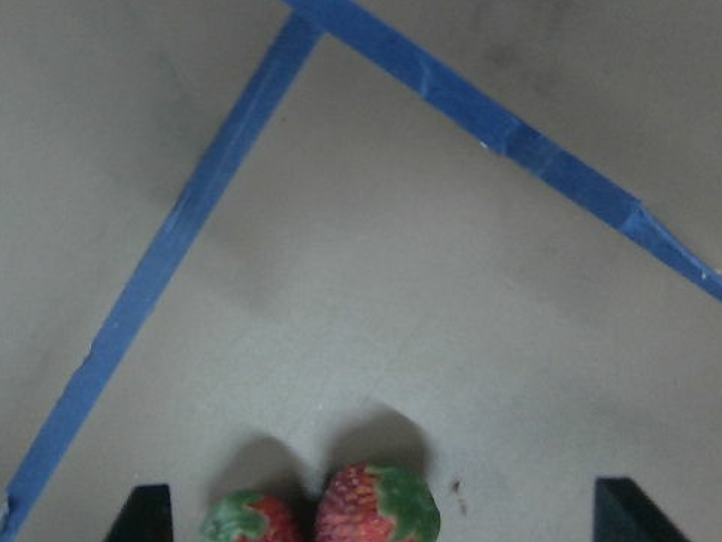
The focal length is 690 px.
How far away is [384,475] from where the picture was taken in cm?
18.8

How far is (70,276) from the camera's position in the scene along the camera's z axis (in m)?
0.19

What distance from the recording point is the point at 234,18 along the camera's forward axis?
0.573ft

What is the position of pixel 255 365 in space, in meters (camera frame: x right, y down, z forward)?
(-0.030, 0.027, 0.198)

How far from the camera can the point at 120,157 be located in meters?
0.18

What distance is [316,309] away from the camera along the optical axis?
19.4 centimetres

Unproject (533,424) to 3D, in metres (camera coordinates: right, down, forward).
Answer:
(0.049, 0.043, 0.201)

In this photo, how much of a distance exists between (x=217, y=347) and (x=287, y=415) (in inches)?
1.13

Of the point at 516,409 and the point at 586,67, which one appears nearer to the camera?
the point at 586,67

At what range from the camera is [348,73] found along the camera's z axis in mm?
178

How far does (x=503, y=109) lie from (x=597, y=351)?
0.234ft

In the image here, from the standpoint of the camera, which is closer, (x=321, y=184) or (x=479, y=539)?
(x=321, y=184)

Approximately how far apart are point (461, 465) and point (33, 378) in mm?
127

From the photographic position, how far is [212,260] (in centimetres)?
19.0

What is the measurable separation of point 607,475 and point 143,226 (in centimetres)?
14.9

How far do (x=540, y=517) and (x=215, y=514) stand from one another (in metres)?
0.09

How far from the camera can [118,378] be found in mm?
199

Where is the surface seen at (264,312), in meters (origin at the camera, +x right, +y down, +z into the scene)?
(-0.027, 0.012, 0.194)

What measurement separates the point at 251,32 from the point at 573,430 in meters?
0.14

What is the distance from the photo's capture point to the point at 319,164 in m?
0.18
